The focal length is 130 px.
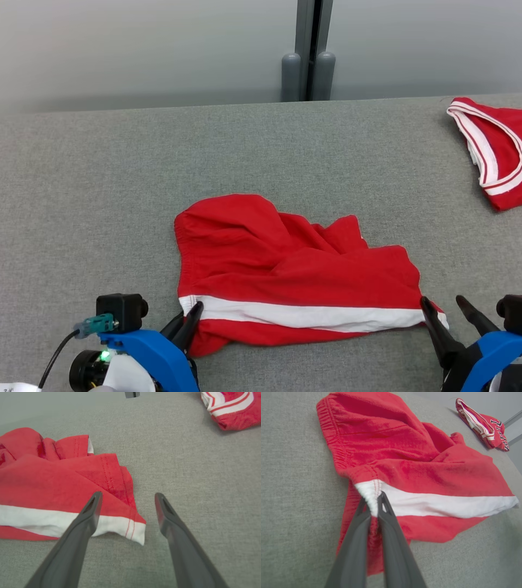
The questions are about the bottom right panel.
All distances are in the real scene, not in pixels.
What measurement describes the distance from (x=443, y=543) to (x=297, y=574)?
157mm

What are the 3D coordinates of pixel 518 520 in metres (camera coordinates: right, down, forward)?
(0.266, 0.063, 0.299)

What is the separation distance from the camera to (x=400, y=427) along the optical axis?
0.158 metres

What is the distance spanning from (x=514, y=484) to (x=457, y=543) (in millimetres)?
315

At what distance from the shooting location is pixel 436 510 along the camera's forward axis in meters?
0.146

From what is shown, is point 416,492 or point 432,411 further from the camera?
point 432,411

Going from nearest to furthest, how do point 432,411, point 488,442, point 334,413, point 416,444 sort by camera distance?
point 334,413
point 416,444
point 432,411
point 488,442

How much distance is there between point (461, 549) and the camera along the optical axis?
7.32 inches

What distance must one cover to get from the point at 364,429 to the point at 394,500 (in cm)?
9.0

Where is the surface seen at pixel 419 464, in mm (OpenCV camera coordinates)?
(29, -27, 142)

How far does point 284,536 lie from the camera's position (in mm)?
96

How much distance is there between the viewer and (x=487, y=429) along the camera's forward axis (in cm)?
39.3

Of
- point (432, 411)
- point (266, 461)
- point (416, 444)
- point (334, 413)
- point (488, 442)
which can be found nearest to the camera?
point (266, 461)

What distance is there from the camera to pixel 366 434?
15.2 centimetres

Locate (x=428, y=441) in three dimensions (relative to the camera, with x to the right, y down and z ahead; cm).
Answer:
(4.5, -6.0, 16.9)

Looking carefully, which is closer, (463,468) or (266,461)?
(266,461)

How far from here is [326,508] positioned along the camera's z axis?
0.118 meters

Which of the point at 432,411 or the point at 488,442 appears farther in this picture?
the point at 488,442

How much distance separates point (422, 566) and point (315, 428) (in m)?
0.196

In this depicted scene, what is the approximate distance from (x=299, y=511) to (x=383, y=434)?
120 millimetres

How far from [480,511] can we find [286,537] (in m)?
0.202

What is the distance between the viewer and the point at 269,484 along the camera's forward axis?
0.334 feet

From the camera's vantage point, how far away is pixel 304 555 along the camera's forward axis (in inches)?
3.88
